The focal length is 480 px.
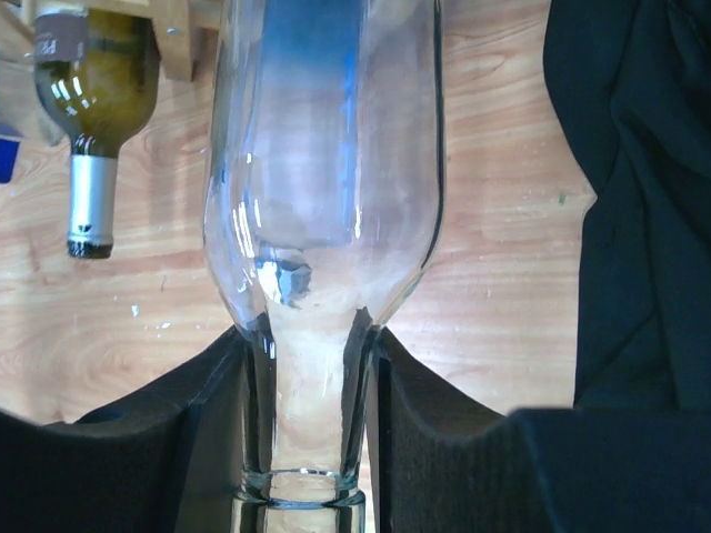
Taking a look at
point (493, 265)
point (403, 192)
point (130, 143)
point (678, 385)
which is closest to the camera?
point (403, 192)

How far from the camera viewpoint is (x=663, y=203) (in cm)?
22.0

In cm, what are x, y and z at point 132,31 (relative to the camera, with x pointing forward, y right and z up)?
(28.4, -13.7, 14.5)

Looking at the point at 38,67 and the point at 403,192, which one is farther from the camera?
the point at 38,67

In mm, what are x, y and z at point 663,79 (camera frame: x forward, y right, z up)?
(215, 135, 82)

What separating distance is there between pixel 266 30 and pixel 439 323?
0.716ft

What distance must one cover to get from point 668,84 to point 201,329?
33.7cm

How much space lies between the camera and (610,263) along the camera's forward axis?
0.798 feet

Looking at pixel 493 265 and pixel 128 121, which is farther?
pixel 128 121

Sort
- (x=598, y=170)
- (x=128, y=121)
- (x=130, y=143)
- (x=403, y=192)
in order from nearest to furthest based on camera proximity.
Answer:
(x=403, y=192) → (x=598, y=170) → (x=128, y=121) → (x=130, y=143)

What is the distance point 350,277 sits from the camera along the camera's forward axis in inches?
4.33

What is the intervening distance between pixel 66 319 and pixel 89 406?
0.300ft

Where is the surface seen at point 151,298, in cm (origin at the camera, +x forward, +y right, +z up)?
(40.7, -17.8, -2.8)

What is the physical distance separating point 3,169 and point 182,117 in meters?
0.266

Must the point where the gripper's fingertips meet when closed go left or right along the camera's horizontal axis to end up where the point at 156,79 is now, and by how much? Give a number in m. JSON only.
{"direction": "left", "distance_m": 0.120}

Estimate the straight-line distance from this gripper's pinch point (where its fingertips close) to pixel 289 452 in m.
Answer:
0.043

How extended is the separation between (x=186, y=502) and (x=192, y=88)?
14.60 inches

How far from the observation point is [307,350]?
0.367ft

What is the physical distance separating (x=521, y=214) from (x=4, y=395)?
0.591m

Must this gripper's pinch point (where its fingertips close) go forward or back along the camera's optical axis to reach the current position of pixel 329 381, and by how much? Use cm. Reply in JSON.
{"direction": "back", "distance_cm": 3.5}

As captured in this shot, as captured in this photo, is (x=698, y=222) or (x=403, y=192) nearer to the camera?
(x=403, y=192)

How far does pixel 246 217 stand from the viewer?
0.349 feet

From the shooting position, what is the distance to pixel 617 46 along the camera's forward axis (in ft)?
0.751

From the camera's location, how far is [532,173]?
10.42 inches

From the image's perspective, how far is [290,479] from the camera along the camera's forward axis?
0.374ft

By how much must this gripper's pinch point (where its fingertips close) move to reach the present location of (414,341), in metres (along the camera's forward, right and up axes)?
(0.151, 0.050, -0.028)

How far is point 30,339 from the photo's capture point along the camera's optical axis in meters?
0.499
